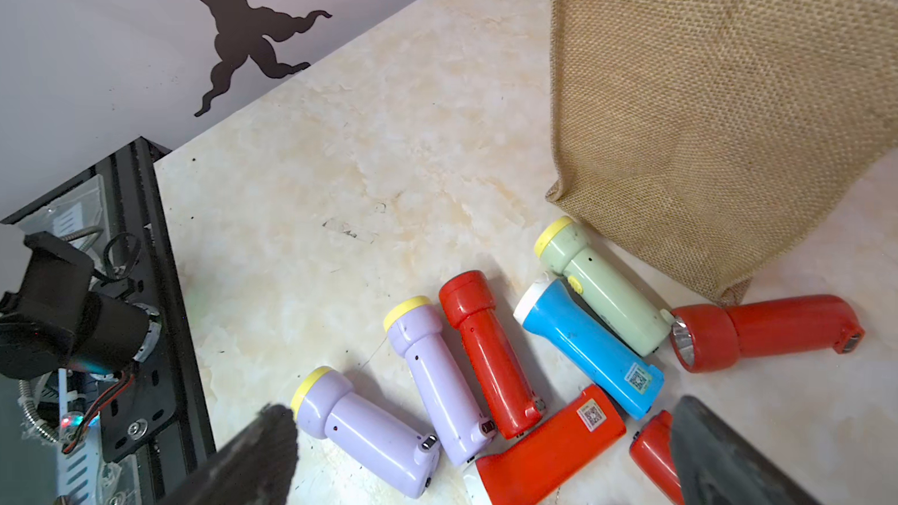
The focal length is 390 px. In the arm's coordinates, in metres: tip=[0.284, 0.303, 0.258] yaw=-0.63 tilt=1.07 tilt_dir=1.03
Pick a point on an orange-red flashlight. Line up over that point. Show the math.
Orange-red flashlight: pixel (542, 447)
Spot straight below the gripper: (529, 466)
Error right in the image ≈ 0.010 m
Error up in the image ≈ 0.011 m
Image right, in the arm's axes = (cos(yaw), sin(yaw)) = (cos(-0.63), sin(-0.63)) = (0.808, -0.589)
Image up, in the arm's axes = (-sin(yaw), cos(yaw)) = (0.589, 0.808)
Move = error right × image right + error up × image up = 0.010 × (0.808, -0.589) + 0.011 × (0.589, 0.808) = (0.015, 0.003) m
Goal = tip + move = (0.284, 0.303) + (0.015, 0.003) = (0.299, 0.306) m
Distance to move = √(0.015² + 0.003²) = 0.015 m
Already lined up (within 0.02 m)? 0.015 < 0.02, so yes
